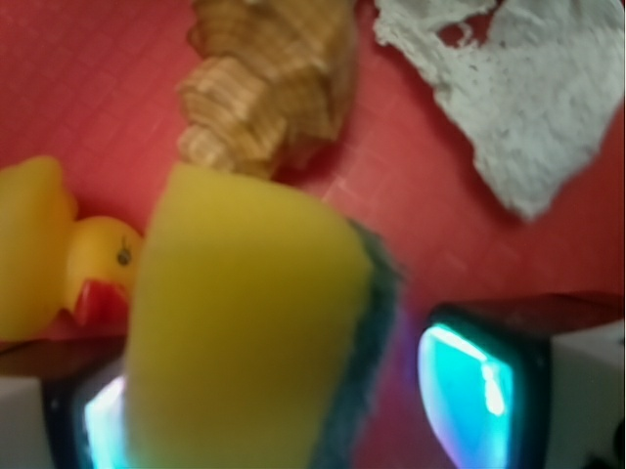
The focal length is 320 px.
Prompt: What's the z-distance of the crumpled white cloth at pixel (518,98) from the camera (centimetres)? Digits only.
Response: 6.1

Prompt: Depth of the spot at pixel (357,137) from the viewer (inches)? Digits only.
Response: 2.8

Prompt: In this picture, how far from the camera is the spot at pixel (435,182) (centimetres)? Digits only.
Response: 7.1

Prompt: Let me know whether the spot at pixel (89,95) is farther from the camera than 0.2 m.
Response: no

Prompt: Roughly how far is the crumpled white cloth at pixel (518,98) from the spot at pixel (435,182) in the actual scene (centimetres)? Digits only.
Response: 2.3

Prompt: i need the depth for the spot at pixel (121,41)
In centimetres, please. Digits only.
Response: 7.8

